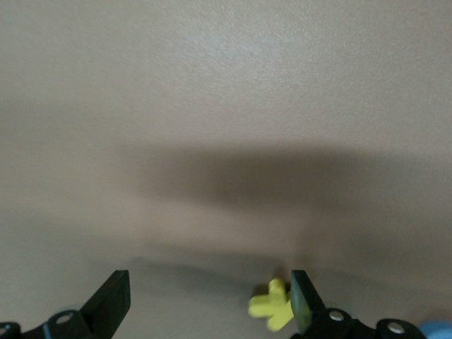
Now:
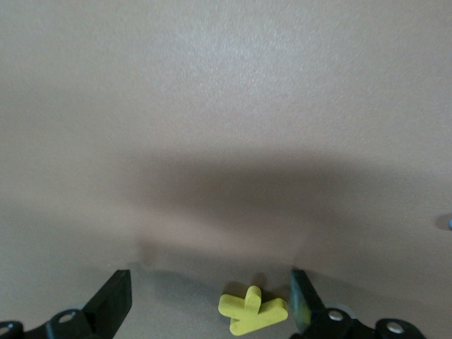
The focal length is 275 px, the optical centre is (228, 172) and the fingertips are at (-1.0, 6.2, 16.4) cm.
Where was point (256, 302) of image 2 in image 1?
[279, 294]
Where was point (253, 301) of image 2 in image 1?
[277, 294]
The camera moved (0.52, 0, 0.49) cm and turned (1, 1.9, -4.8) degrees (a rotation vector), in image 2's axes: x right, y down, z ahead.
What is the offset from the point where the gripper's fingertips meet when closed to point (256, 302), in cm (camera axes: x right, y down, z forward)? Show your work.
Match in image 1: (279, 294)
Lens distortion: small
With the camera's turn undone = (279, 294) rotated by (-1, -1.9, 4.8) degrees = (259, 303)
Shift in x = 259 - 256 = 3 px, too small to triangulate
Depth ~ 14.5 cm
Right of the camera = (x - centre x) * depth / focal length = (256 - 228) * 14.5 / 275 = 1.5 cm
Down from the camera = (y - centre y) * depth / focal length = (302 - 172) * 14.5 / 275 = 6.9 cm
Offset = (right, down, depth) - fingertips = (1.5, 6.9, 14.5) - (-1.0, 6.2, 16.4) = (2.5, 0.7, -1.9) cm
Between the fingers? maybe
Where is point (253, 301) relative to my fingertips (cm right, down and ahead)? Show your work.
Match in image 1: (277, 294)
Lens distortion: small
With the camera's turn undone = (277, 294) rotated by (-1, -1.9, 4.8) degrees = (257, 303)
Shift in x = 257 - 253 = 4 px, too small to triangulate
Depth ~ 14.5 cm
Right of the camera = (x - centre x) * depth / focal length = (253 - 228) * 14.5 / 275 = 1.3 cm
Down from the camera = (y - centre y) * depth / focal length = (301 - 172) * 14.5 / 275 = 6.8 cm
Offset = (right, down, depth) - fingertips = (1.3, 6.8, 14.5) - (-1.0, 6.2, 16.4) = (2.3, 0.6, -1.9) cm
Between the fingers? maybe
